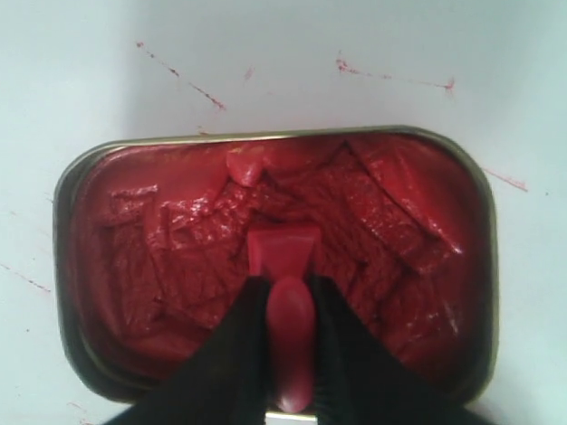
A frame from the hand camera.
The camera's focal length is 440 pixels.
Depth of the spot at (x=205, y=10) from the viewer (cm)?
Answer: It's 16.2 centimeters away.
Give the depth of the open ink tin at (x=158, y=229) relative to the camera. [cm]
Answer: 15.3 centimeters.
the depth at the red stamp at (x=285, y=293) (cm)?
Answer: Looks like 9.6 centimeters.
Give the depth of the spot at (x=209, y=344) relative to the camera. [cm]
Answer: I'd estimate 8.4 centimeters.
From where this photo was taken, how far away is the spot at (x=312, y=318) (cm)?
Answer: Somewhere near 9.8 centimeters.
distance the spot at (x=209, y=344) and the spot at (x=227, y=258)
[cm]
Answer: They're about 6.8 centimeters apart.
Tell me how far into the scene the spot at (x=468, y=196) sits, measured from the camera. [cm]
Answer: About 15.2 centimeters from the camera.
